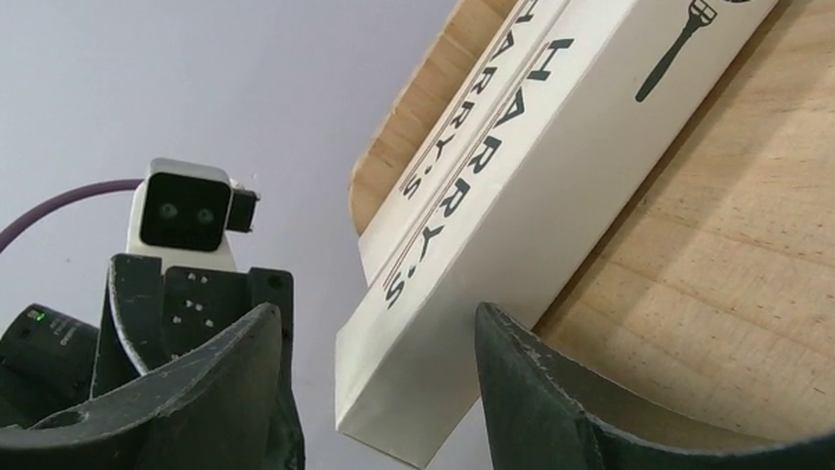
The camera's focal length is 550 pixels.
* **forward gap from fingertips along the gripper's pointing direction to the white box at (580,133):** 28 millimetres
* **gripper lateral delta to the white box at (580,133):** 52 millimetres right
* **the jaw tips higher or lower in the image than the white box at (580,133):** lower
